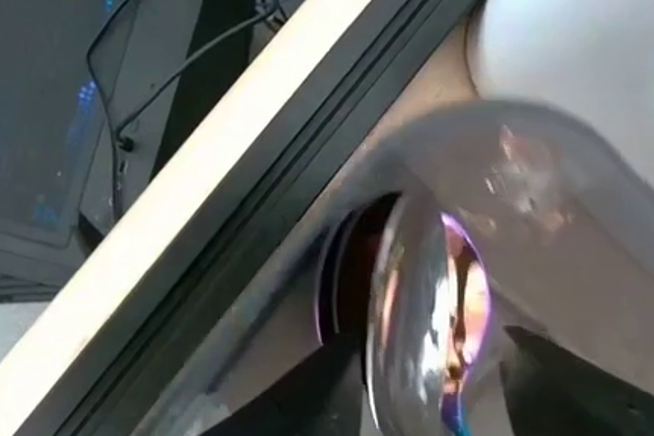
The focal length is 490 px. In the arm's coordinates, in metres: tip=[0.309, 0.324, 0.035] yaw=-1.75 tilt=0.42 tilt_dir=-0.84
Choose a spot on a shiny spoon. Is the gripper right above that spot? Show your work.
Shiny spoon: pixel (415, 336)
Going straight down, the gripper lands at: (421, 340)
Offset right in the image ≈ -0.001 m
Offset up in the image ≈ 0.001 m
Image right, in the arm's axes = (cos(yaw), sin(yaw)) = (cos(-1.75), sin(-1.75)) = (-0.178, -0.984)
Image up, in the arm's axes = (-sin(yaw), cos(yaw)) = (0.984, -0.178)
Move = offset right × image right + offset up × image up = -0.001 × (-0.178, -0.984) + 0.001 × (0.984, -0.178) = (0.001, 0.001) m
Target = tip + move = (0.309, 0.324) + (0.001, 0.001) = (0.310, 0.325) m
Distance to move = √(0.001² + 0.001²) = 0.001 m
Lined up (within 0.02 m)? 0.001 < 0.02, so yes
